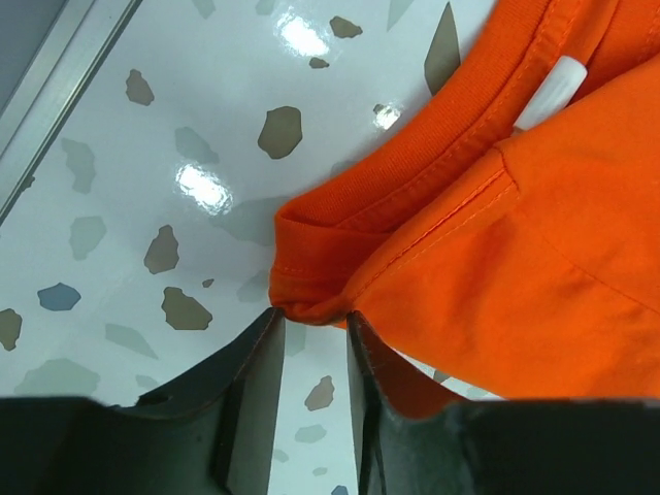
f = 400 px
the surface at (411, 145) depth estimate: 14.1 centimeters.
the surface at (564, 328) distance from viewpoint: 16.8 centimeters.
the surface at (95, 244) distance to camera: 15.0 centimeters.
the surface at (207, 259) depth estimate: 15.6 centimeters.
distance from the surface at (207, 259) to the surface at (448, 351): 10.4 centimeters.
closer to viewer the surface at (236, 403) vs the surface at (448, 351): The surface at (236, 403).
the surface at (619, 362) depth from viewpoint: 17.3 centimeters.
